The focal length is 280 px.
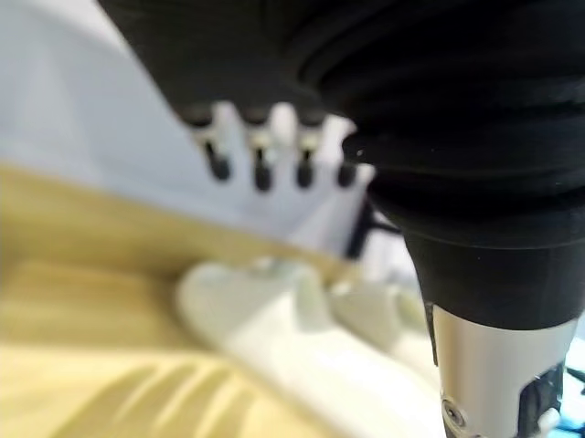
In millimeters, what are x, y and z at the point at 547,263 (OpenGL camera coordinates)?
(58, -6, -66)

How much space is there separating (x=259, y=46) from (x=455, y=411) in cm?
13.1

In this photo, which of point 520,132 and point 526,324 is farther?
point 526,324

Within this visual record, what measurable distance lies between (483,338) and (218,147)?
133 millimetres

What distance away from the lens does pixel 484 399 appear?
0.090m

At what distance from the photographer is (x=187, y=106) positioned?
0.100 meters

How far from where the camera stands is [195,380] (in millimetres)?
214

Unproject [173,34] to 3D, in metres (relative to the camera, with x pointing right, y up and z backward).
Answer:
(-0.031, 0.050, -0.071)

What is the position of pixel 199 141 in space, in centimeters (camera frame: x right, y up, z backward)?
(-4.7, 4.5, -13.6)

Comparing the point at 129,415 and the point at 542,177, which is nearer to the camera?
the point at 542,177

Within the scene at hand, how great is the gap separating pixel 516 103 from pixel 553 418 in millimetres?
103

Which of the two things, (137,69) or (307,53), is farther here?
(137,69)

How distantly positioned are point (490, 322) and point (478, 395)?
0.030m

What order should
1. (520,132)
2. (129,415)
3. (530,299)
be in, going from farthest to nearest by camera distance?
(129,415)
(530,299)
(520,132)

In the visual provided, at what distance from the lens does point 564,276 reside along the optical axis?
0.070 m

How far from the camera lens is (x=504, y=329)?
0.077m

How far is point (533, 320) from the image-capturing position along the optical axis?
73 millimetres

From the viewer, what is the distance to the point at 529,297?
0.071 metres

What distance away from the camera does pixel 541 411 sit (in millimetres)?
89

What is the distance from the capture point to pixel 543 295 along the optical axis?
70mm

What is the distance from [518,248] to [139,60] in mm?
109

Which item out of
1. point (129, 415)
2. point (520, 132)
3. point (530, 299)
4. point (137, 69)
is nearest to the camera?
point (520, 132)

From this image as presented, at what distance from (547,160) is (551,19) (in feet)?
0.073
